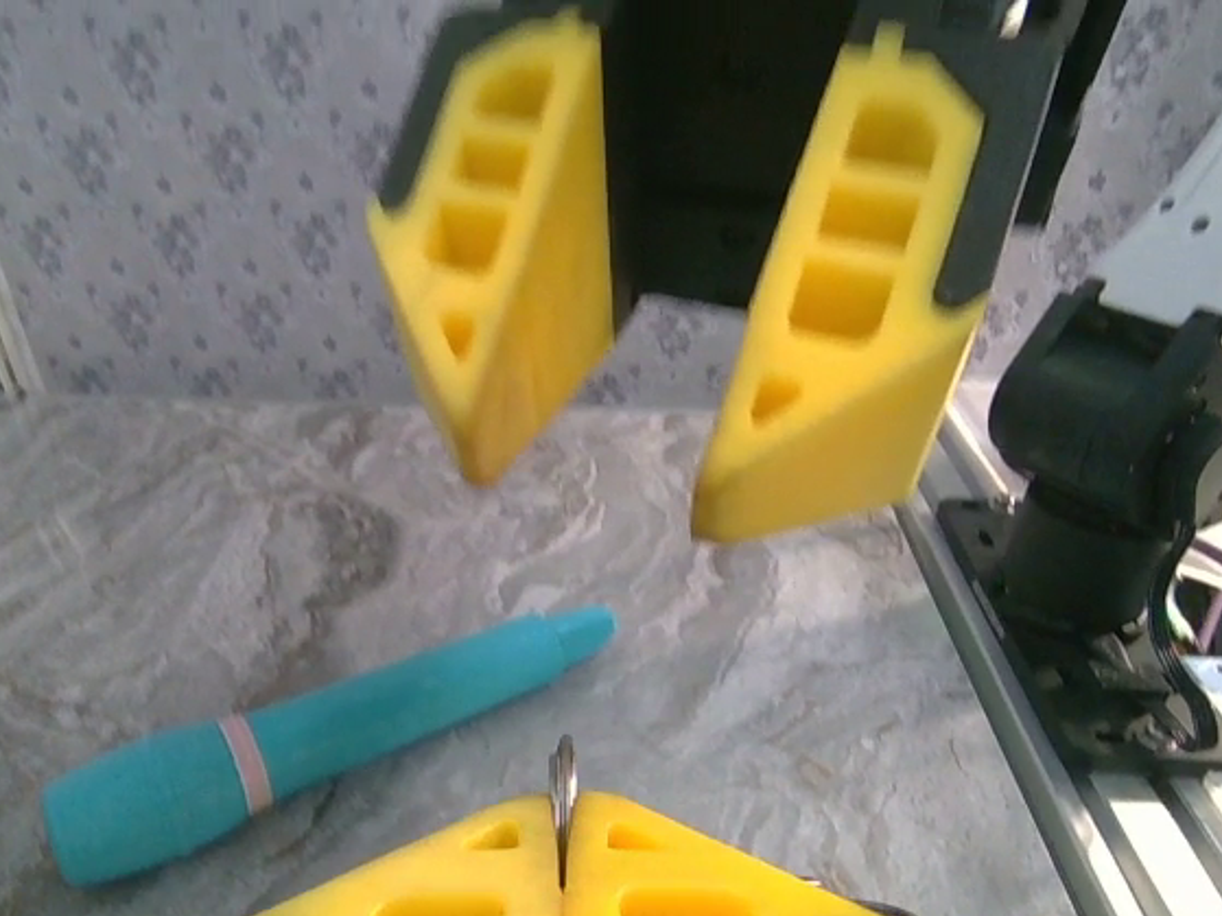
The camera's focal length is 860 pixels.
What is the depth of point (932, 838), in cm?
31.5
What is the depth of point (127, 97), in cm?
63.4
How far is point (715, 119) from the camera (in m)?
0.14
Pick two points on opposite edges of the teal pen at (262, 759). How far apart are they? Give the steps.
True span ≈ 23.3 cm
Edges: (48, 840), (615, 628)
Apparent span = √((615 - 48)² + (840 - 628)²) = 605 px
